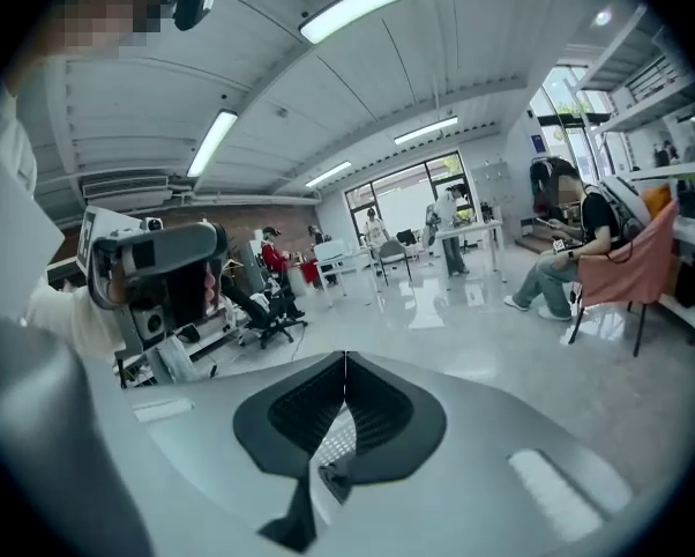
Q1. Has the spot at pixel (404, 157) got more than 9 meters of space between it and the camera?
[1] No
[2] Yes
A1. [1]

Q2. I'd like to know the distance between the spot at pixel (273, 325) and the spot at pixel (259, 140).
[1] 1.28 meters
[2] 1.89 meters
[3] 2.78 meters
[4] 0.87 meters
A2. [3]

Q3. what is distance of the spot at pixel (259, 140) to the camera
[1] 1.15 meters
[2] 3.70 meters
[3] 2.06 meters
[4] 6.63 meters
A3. [3]

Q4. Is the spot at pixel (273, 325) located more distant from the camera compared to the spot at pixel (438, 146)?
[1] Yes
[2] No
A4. [2]

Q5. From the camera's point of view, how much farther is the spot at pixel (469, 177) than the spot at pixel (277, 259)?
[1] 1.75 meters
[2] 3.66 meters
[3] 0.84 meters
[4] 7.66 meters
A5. [3]

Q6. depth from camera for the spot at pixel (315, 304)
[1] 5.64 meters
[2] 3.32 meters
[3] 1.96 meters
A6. [2]

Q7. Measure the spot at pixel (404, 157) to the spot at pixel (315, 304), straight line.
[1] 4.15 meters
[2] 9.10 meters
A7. [1]

